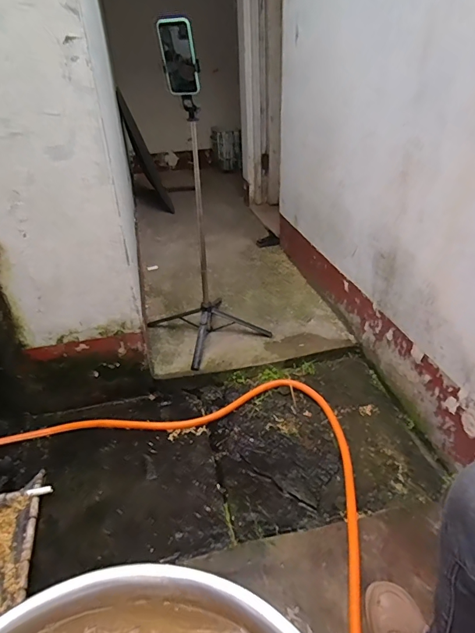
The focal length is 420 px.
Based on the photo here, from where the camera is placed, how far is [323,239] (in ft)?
5.24

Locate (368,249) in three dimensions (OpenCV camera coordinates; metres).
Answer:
(0.401, -0.204, 1.278)

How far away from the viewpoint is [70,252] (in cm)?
104.8

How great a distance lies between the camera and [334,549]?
0.87 metres

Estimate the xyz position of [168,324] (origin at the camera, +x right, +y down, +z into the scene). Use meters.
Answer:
(-0.258, 0.029, 1.560)

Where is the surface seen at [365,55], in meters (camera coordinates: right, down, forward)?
(0.358, -0.728, 1.161)

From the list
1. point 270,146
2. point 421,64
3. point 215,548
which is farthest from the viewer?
point 270,146

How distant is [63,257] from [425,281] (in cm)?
90.2

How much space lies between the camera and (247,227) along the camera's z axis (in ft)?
8.09

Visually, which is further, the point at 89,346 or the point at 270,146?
the point at 270,146

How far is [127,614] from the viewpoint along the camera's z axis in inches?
25.52

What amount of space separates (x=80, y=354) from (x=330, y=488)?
77.2 cm

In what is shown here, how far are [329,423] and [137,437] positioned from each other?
54.9cm

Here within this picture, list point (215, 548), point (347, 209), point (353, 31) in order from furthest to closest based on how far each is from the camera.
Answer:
1. point (347, 209)
2. point (353, 31)
3. point (215, 548)

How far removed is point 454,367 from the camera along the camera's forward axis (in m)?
0.95

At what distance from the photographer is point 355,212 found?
1.34 m

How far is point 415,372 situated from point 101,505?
0.87 m

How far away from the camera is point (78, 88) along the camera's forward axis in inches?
34.79

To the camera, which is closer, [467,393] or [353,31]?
[467,393]

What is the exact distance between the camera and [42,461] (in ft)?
3.71

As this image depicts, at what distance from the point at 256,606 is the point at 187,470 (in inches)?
18.96

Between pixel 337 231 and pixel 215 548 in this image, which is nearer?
pixel 215 548

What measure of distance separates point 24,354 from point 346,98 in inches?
48.61
